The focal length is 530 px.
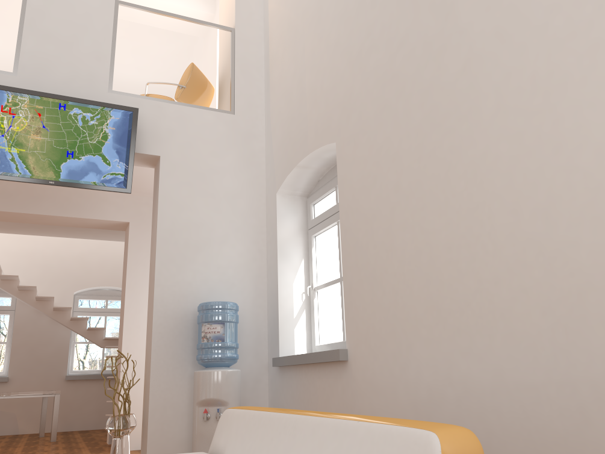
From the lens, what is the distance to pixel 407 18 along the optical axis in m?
3.48

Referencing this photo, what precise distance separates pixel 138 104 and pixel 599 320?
4642mm

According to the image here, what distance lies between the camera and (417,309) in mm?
3119

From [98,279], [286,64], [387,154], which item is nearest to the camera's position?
[387,154]

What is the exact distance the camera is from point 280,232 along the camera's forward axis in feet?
17.5

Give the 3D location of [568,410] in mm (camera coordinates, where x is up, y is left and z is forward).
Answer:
(-742, -1073, 2152)

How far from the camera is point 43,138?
188 inches

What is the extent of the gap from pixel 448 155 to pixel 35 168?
3.64 meters

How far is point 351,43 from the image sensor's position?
13.7ft

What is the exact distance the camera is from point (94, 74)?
529cm

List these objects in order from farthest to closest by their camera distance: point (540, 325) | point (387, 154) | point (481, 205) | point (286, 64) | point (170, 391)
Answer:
point (286, 64), point (170, 391), point (387, 154), point (481, 205), point (540, 325)

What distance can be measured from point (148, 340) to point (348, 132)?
2.71m

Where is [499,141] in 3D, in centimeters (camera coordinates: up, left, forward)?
(42, -97, 263)

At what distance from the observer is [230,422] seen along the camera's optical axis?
2935mm

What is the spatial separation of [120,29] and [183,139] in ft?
4.39

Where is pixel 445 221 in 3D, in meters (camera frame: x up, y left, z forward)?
(0.03, -0.79, 2.96)

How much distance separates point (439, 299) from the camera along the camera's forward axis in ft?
9.67

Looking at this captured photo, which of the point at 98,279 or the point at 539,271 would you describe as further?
the point at 98,279

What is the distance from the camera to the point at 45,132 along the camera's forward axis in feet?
15.7

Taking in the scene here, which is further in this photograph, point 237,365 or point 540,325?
point 237,365

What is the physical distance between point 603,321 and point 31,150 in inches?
180

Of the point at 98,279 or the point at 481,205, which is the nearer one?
the point at 481,205

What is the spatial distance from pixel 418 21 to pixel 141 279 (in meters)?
5.35
